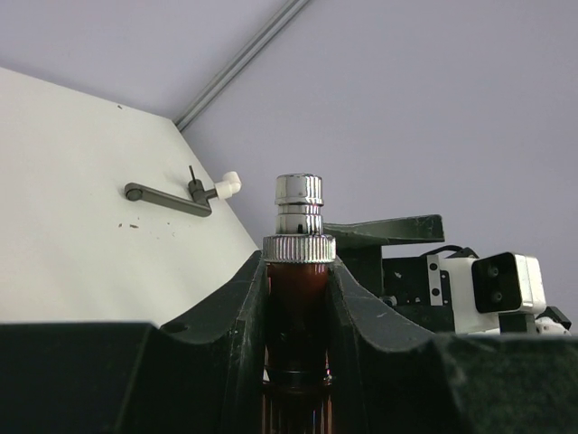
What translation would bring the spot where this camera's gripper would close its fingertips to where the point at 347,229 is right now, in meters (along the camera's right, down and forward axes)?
(0.038, -0.011, 0.108)

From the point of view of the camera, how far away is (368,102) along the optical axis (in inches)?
31.37

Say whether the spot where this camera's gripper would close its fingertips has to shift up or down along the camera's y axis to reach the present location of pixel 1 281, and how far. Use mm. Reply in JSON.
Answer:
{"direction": "down", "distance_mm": 45}

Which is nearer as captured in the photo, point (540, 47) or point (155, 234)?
point (155, 234)

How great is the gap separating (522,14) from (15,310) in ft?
3.088

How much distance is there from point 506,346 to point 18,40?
2.374 feet

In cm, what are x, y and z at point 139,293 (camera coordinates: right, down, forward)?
(-21.0, 10.3, 47.7)

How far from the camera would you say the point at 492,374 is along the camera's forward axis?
0.103ft

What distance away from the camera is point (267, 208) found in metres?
0.891

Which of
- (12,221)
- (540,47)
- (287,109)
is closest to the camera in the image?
(12,221)

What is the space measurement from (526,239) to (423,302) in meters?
0.563

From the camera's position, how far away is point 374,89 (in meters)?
0.792

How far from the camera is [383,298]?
27.6 cm

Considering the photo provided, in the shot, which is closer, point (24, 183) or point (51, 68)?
point (24, 183)

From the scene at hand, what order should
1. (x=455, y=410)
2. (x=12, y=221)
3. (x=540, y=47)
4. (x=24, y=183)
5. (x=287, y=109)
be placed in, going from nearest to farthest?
(x=455, y=410) < (x=12, y=221) < (x=24, y=183) < (x=540, y=47) < (x=287, y=109)

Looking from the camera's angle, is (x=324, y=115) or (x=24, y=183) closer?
(x=24, y=183)

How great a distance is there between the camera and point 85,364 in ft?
0.105

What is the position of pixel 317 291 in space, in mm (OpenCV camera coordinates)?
(8, 25, 118)

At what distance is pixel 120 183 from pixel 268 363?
1.841 feet

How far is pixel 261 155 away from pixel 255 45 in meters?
0.267

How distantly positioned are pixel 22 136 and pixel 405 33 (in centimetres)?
74.2

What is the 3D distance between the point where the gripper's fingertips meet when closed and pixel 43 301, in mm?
351

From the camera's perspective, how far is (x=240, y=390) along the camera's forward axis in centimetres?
7.1

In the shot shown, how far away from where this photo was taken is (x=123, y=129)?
70.6cm

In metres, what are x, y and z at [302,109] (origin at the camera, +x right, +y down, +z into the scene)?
(0.022, -0.259, 0.851)

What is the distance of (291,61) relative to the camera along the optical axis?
0.856 m

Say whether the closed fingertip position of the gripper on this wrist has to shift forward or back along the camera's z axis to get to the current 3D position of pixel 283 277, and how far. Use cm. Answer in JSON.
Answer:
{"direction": "back", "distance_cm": 3.0}
